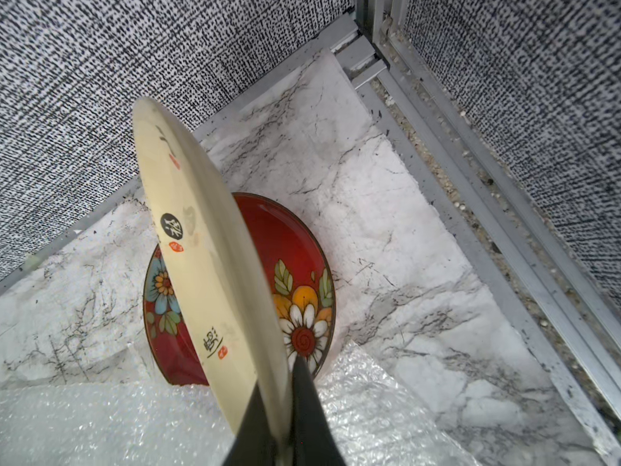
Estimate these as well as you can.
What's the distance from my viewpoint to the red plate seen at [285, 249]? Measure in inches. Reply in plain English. Maybe 8 inches.
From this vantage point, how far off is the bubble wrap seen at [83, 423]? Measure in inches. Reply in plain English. Roughly 9 inches.
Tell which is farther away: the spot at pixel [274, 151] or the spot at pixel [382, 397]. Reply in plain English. Looks like the spot at pixel [274, 151].
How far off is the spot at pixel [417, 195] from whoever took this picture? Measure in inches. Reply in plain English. Maybe 8 inches.
